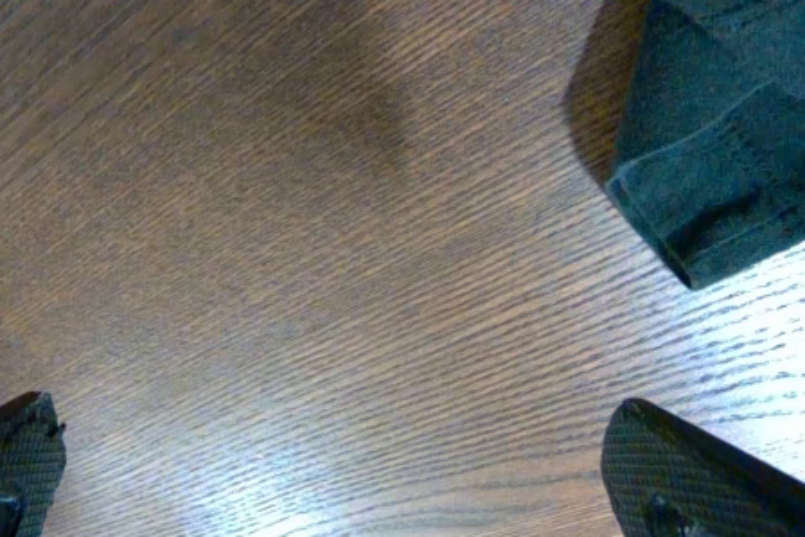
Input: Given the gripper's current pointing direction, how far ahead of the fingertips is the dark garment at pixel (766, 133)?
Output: 4.6 centimeters
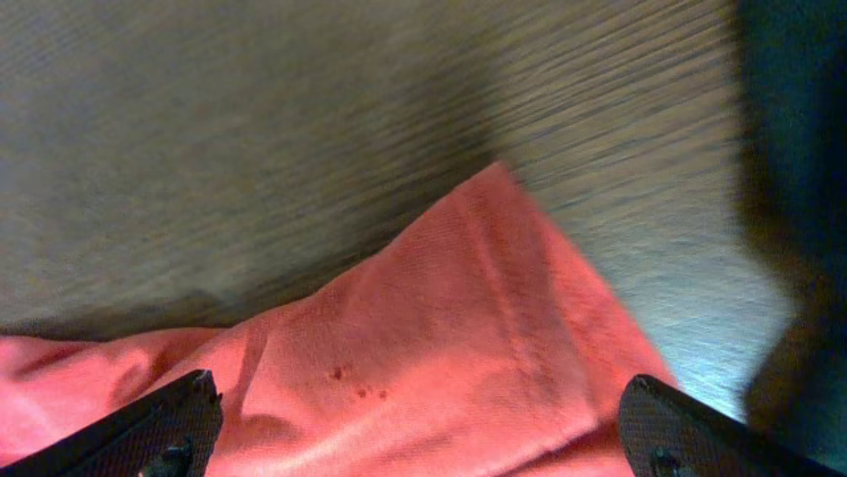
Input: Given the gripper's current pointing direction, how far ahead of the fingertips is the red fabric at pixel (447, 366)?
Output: 1.6 centimeters
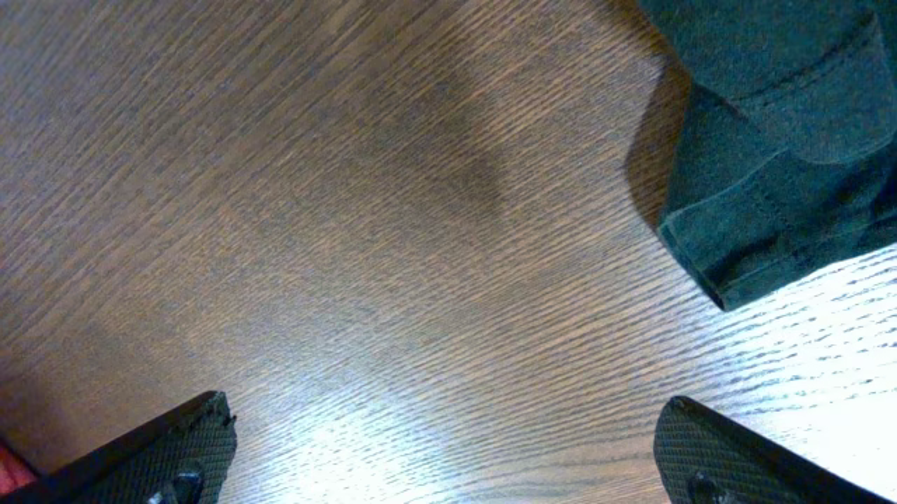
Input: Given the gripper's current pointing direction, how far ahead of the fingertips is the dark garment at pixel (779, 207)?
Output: 4.6 centimeters
